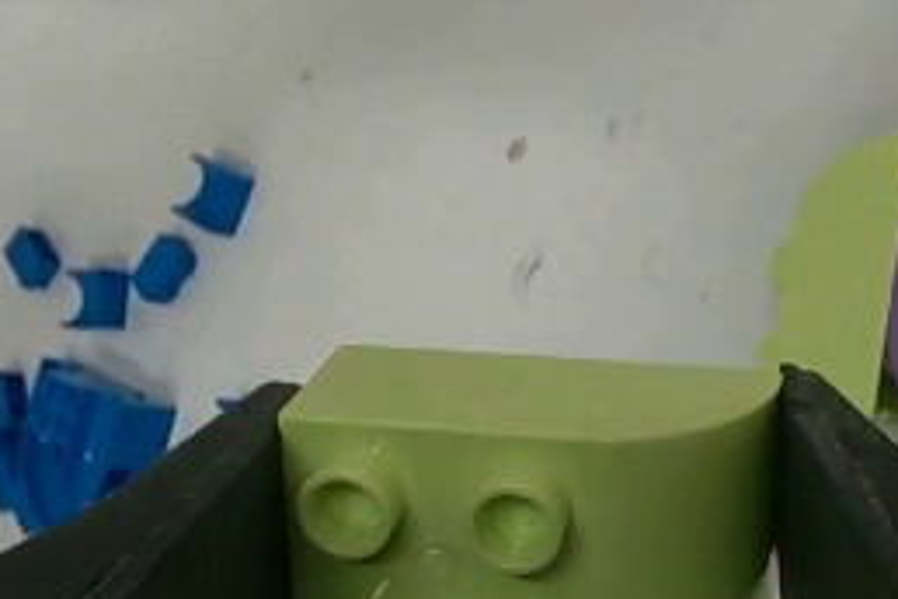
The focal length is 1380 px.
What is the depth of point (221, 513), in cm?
11.1
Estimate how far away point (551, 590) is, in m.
0.12
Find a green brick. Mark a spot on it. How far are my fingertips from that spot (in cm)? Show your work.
Where the fingertips would meet: at (542, 407), depth ~ 14.9 cm
Green brick: at (527, 534), depth ~ 12.4 cm
Forward = object depth - fingertip depth = 12.4 - 14.9 = -2.5 cm
Right of the fingertips ~ -0.1 cm
Down from the fingertips ~ 0.8 cm
Total distance = sqrt(forward**2 + right**2 + down**2) = sqrt((-2.5)**2 + (-0.1)**2 + 0.8**2) = 2.6 cm
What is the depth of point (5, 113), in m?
0.41
